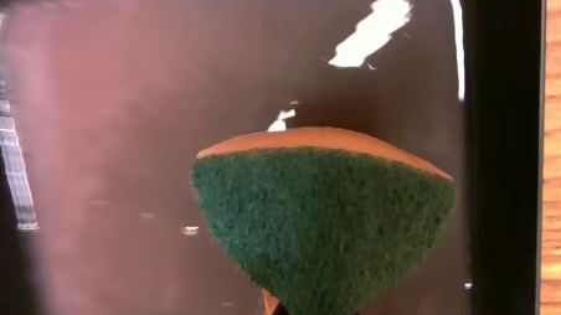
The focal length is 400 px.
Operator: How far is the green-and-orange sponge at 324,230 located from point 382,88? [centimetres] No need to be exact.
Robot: approximately 8 cm
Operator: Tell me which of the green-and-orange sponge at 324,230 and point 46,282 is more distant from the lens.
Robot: point 46,282
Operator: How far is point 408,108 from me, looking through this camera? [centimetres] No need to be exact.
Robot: approximately 14 cm
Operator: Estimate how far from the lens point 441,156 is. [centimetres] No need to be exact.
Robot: approximately 14 cm
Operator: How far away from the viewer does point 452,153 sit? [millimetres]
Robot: approximately 141 mm
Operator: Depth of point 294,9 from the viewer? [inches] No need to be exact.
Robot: approximately 6 in
